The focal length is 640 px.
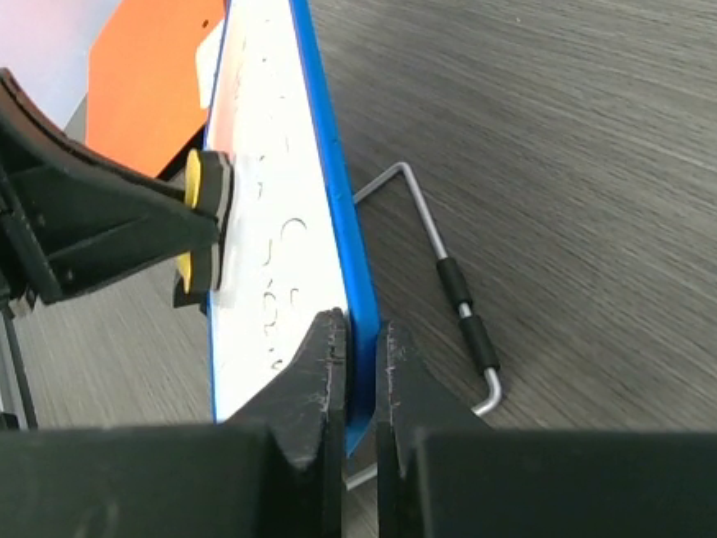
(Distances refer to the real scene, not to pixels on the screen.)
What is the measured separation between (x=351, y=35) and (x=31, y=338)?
0.407 meters

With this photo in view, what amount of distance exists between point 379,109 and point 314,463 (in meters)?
0.334

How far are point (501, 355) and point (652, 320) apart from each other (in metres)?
0.064

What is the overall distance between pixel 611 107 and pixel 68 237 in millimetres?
254

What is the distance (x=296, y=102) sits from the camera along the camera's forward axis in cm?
20.0

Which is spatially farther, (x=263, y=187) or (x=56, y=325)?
(x=56, y=325)

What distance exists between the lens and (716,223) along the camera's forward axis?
23.5 cm

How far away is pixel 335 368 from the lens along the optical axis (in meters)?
0.110

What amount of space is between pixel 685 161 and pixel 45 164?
26.7 centimetres

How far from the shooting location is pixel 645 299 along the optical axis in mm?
243

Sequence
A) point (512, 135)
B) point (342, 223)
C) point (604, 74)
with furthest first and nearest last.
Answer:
point (512, 135) → point (604, 74) → point (342, 223)

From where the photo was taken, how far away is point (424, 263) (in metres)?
0.321

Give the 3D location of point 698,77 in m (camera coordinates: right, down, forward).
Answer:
(0.141, -0.079, 0.258)

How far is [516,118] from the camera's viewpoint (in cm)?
31.4

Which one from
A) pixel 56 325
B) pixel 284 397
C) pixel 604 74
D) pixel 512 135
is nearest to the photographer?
pixel 284 397

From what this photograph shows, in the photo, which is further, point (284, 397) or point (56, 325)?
point (56, 325)

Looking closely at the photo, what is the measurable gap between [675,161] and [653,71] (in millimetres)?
47

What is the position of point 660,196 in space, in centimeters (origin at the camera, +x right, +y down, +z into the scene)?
(12.1, -2.9, 25.2)

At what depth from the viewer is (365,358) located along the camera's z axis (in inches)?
5.24

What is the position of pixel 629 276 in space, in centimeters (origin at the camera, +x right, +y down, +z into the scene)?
(10.7, 0.3, 25.0)

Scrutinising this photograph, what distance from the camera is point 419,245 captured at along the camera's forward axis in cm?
32.7

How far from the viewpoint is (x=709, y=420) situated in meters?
0.215

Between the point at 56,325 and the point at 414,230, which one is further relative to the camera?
the point at 56,325
